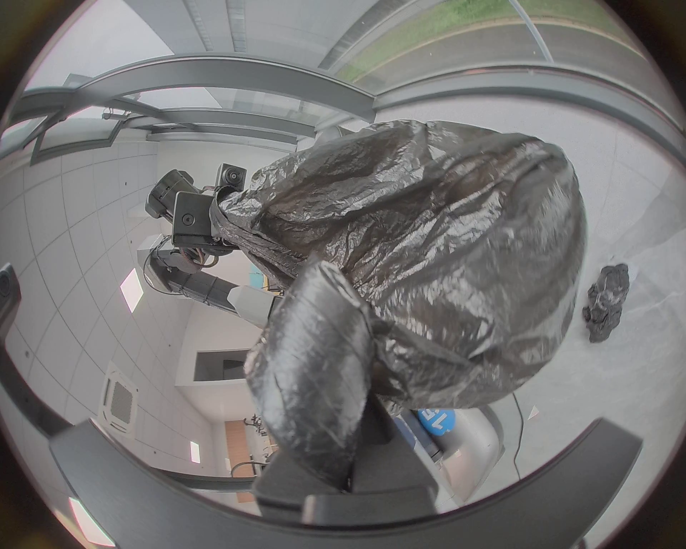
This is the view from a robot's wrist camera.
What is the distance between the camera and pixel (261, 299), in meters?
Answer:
0.446 m
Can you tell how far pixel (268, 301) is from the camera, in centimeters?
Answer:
45.9 cm
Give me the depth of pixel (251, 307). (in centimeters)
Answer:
42.7 cm
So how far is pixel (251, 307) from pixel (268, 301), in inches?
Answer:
1.9 in
